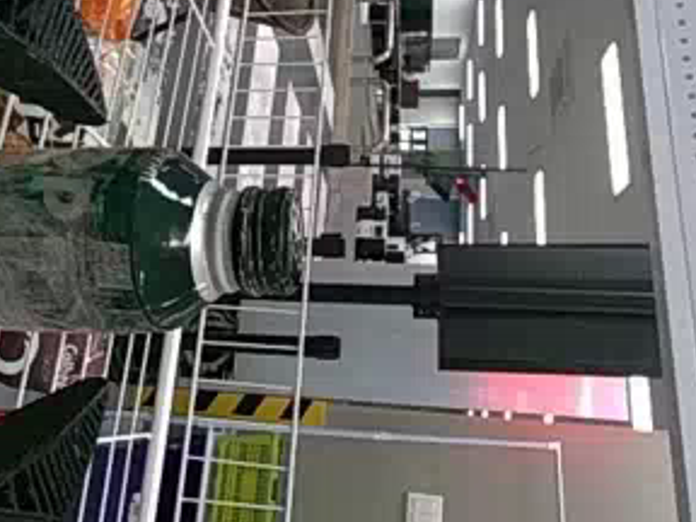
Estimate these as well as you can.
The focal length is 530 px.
more remote of point 172,279 and point 549,508 = point 549,508
range point 658,44 to point 501,279 (metres) = 0.94
camera range to point 501,457 (metres) = 1.84
farther from camera (point 187,397 vs point 240,491) = point 187,397
nearer of point 658,44 and point 501,279 = point 658,44
point 549,508 distance from point 240,491 (metres) = 1.01
estimated 3D distance, point 501,457 to point 187,397 (metres) = 1.16
